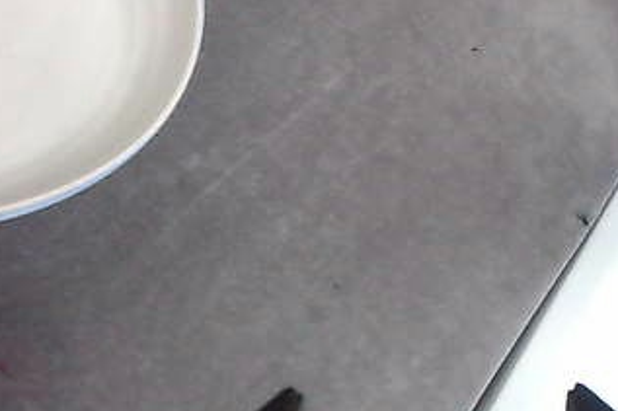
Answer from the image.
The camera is 31.8 cm above the tabletop.
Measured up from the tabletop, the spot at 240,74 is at 0.0 cm.
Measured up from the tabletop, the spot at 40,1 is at 3.1 cm.
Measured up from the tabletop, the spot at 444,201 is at 0.0 cm.
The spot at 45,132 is 3.3 cm above the tabletop.
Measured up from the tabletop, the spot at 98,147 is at 4.2 cm.
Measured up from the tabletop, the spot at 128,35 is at 3.6 cm.
